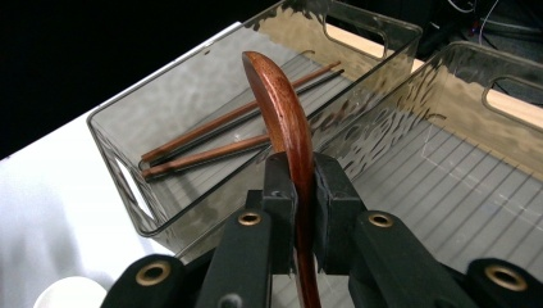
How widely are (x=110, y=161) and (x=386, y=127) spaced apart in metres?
0.22

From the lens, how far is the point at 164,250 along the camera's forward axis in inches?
9.28

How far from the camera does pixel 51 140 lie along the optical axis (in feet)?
1.20

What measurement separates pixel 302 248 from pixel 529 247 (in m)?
0.19

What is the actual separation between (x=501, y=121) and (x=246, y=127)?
22.2cm

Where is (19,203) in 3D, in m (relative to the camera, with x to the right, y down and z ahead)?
(-0.281, 0.055, 0.309)

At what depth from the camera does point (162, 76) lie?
10.73 inches

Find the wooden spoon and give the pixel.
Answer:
[282,109]

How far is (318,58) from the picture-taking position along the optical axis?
34.5cm

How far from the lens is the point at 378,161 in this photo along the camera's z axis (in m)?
0.24

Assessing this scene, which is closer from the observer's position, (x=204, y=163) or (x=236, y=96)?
(x=204, y=163)

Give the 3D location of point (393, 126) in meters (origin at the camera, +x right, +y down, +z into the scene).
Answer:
(0.100, -0.023, 0.227)

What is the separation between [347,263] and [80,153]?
36.9 cm

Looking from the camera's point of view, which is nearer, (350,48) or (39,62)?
(350,48)

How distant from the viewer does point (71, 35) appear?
1.708ft

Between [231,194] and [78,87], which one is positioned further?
[78,87]

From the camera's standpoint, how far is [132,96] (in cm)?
26.5

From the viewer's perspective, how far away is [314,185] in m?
0.09
